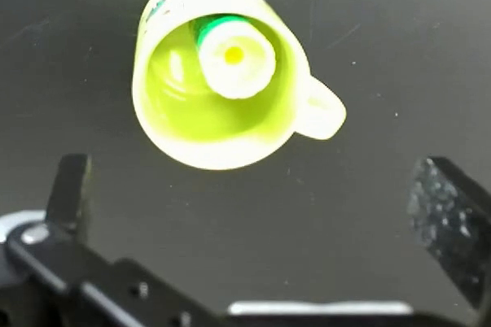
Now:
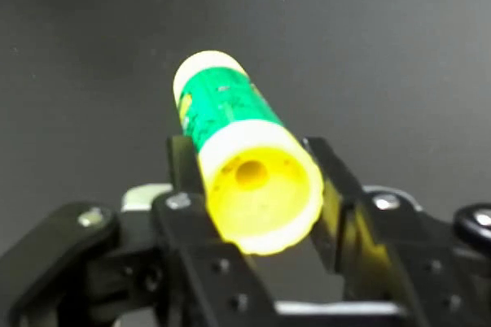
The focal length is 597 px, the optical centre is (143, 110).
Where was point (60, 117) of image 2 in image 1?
[211, 232]
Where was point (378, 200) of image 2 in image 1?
on the gripper
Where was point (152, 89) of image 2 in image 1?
[290, 200]
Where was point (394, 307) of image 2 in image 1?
on the gripper
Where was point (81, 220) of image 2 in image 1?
on the gripper
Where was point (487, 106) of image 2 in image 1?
out of view
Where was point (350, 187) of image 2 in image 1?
on the gripper
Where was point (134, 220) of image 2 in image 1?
on the gripper
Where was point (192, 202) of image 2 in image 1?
on the gripper
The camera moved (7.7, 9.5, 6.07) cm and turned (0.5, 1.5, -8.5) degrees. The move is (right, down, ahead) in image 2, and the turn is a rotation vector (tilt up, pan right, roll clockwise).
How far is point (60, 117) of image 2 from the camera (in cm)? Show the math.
In image 1: (211, 232)
Lens distortion: small
Without the rotation = (211, 232) rotated by (-0.5, -1.5, 8.5) degrees = (176, 245)
Parallax in y = 245 − 117 = 128 px
Pixels from centre = 245 − 110 = 135 px
Depth = (focal length × move down − pixels from centre × move ahead) ÷ parallax = (597 × 9.5 − 135 × 6.07) ÷ 128 = (5671.5 − 819.45) ÷ 128 = 4852.05 ÷ 128 = 37.9 cm
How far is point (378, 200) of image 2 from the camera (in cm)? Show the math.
In image 1: it moves with the camera, so can't triangulate
Estimated depth ≈ 12.7 cm
